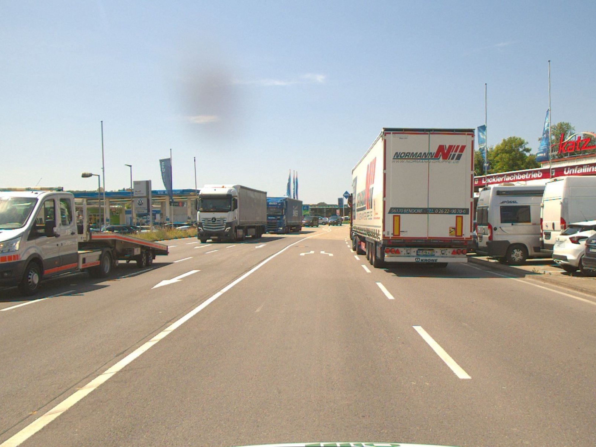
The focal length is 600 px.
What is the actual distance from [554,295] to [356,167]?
15.9 m

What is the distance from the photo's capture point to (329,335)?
8.07 metres

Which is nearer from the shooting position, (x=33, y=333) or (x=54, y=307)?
(x=33, y=333)

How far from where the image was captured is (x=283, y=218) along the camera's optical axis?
67762mm

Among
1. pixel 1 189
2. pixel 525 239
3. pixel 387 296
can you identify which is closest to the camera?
pixel 387 296

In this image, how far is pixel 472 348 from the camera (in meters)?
7.30

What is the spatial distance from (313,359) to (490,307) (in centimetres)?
498

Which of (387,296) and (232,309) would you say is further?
(387,296)

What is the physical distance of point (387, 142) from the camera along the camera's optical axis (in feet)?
53.2

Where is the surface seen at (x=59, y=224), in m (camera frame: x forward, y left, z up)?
(13.37, 5.22, -0.03)

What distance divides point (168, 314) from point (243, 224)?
35806 millimetres

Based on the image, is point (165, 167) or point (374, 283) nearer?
point (374, 283)

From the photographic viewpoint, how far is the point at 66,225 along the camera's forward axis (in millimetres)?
14420

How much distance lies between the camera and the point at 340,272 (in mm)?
17562

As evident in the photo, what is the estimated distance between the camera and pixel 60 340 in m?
7.95

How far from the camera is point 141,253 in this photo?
64.1 feet

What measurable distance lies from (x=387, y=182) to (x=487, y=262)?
6171 millimetres

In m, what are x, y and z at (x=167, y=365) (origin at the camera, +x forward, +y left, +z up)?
(6.29, 1.35, -1.40)

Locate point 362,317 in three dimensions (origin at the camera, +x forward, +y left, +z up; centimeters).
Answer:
(966, -104, -144)

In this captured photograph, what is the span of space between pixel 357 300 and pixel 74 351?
231 inches

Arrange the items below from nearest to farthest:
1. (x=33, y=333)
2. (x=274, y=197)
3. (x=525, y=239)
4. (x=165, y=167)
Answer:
1. (x=33, y=333)
2. (x=525, y=239)
3. (x=165, y=167)
4. (x=274, y=197)

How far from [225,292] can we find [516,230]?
1223 cm

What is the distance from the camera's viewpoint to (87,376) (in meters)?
5.81
